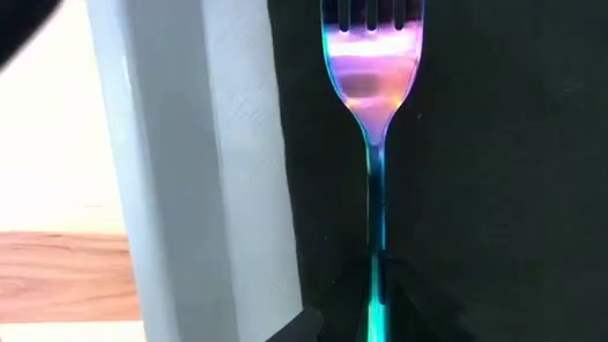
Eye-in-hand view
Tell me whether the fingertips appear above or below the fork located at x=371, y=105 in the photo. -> below
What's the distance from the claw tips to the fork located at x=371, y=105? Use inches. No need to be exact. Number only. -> 2
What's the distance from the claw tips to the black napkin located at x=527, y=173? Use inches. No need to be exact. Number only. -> 2
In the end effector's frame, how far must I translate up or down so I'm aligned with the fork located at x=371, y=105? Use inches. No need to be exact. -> 2 up
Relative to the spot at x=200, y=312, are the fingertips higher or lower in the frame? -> higher
